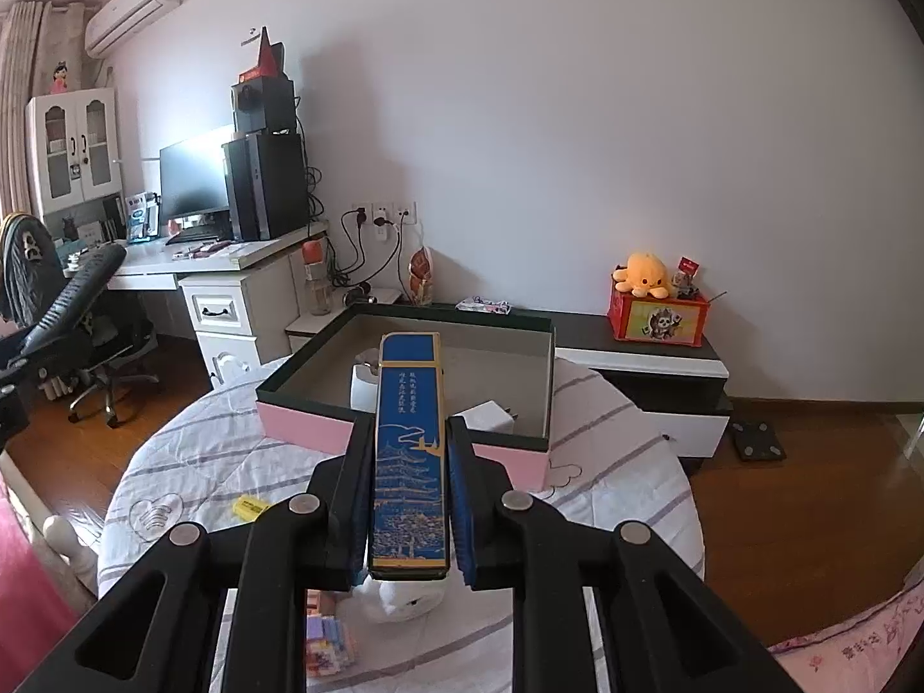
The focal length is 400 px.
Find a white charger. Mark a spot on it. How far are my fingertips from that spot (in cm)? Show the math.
Where the fingertips would meet: at (409, 439), depth ≈ 12.9 cm
White charger: at (488, 417), depth ≈ 36.0 cm
Ahead = object depth − fingertip depth = 36.0 − 12.9 = 23.1 cm
Right of the fingertips ≈ 7.6 cm
Down from the fingertips ≈ 4.5 cm
Total distance = √(ahead² + right² + down²) = √(23.1² + 7.6² + 4.5²) = 24.7 cm
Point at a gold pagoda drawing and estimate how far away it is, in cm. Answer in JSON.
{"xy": [407, 485], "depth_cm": 8.9}
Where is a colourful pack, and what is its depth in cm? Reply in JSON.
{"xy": [328, 648], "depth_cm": 15.8}
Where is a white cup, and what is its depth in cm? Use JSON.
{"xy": [363, 385], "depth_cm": 37.8}
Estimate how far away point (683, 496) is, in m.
0.261
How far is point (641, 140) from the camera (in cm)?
104.3
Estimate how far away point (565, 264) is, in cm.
131.0
